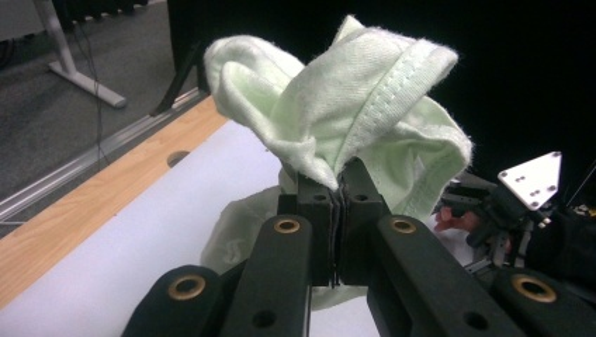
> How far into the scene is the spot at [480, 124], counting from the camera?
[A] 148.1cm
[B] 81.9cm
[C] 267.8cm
[B] 81.9cm
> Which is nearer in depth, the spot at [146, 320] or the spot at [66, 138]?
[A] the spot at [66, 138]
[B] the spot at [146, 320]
[B] the spot at [146, 320]
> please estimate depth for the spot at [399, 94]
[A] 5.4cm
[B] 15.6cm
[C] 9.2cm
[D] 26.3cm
[C] 9.2cm
